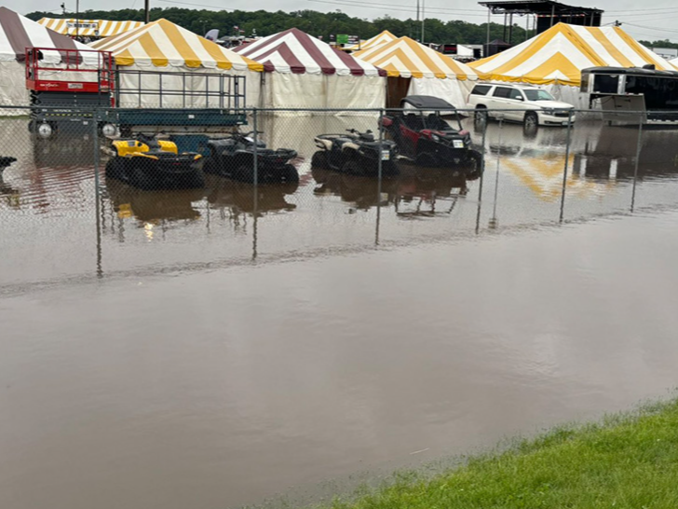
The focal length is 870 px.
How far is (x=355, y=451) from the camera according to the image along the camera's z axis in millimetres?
6113

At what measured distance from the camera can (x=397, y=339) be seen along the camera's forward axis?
840 centimetres

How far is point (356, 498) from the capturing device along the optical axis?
5395 millimetres

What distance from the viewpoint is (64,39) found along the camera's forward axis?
3242cm

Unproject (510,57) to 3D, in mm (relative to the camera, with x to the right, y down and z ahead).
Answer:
(8916, -10228, 44407)

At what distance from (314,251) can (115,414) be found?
5.71 m

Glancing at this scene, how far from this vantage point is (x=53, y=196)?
16.0 metres

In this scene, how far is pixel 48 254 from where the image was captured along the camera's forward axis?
11409mm

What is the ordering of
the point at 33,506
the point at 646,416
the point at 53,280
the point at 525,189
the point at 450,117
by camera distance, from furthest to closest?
the point at 450,117, the point at 525,189, the point at 53,280, the point at 646,416, the point at 33,506

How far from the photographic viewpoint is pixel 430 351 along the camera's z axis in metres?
8.10

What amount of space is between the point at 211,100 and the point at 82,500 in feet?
103

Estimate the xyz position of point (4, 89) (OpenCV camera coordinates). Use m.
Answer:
(-12.33, -6.11, 32.66)

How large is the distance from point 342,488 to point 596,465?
5.31 ft

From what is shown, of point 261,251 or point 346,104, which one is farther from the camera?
point 346,104

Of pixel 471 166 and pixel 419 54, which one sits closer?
pixel 471 166

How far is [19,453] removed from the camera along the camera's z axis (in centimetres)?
599

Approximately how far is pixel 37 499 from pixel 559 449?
333 cm

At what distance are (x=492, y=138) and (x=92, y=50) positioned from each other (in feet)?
46.1

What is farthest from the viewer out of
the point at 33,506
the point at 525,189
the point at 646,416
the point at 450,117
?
the point at 450,117

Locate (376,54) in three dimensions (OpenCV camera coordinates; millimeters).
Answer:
(1820, -9617, 41539)

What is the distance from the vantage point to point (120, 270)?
1071 cm

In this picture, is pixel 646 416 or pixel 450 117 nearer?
pixel 646 416

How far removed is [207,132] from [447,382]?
1418 cm
